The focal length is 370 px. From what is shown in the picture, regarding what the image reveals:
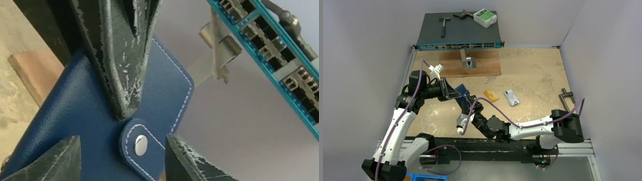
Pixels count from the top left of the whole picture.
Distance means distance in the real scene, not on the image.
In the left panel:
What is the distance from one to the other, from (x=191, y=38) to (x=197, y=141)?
21.0 cm

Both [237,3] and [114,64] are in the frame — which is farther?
[237,3]

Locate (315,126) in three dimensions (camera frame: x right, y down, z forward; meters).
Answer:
(0.162, 0.037, 0.407)

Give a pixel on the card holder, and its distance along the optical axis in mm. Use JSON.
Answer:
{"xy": [72, 117], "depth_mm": 148}

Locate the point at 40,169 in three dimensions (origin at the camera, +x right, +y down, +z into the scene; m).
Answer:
(-0.032, 0.021, 0.099)

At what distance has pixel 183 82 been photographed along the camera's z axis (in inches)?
8.00

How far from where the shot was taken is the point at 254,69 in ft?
2.324

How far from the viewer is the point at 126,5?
0.510 feet

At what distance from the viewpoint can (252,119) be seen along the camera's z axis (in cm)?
72.7

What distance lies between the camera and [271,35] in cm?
40.8

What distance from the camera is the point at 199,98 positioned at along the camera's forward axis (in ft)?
2.498

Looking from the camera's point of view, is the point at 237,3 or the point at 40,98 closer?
the point at 237,3

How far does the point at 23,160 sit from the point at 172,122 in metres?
0.085

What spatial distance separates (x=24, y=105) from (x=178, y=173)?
45.0cm

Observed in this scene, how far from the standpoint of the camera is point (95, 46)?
14.7 centimetres

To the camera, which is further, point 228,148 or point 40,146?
point 228,148

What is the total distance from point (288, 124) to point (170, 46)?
26.7 cm

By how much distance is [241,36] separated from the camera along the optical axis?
416 mm
